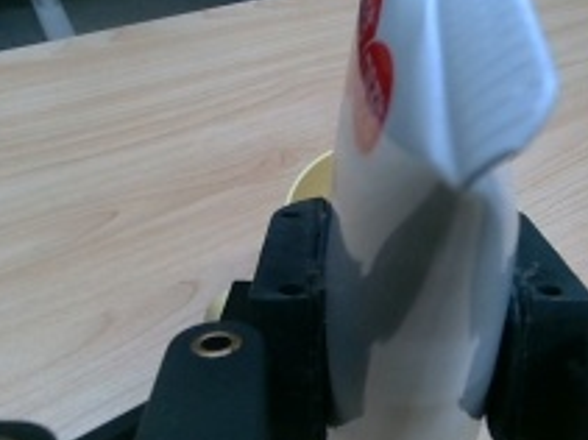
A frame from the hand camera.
how far away is point (218, 377) from the camera in this shot
In inches, please. No need to be exact. Just the number.
=> 3
Compute the depth difference, point (190, 254) minus the white packet at pixel (433, 226). In inches, please. No need to be exact. Just the number.
=> 10
Estimate the true distance between point (190, 254) and the white packet at pixel (433, 226). In inches, please. No need to be exact. Just the number.
=> 10
Give me the depth of point (346, 360). In inches, please. No need to be exact. Just the number.
=> 3
Depth of point (569, 168) from the viewer? In inches, please. No need to be exact. Just the number.
=> 15
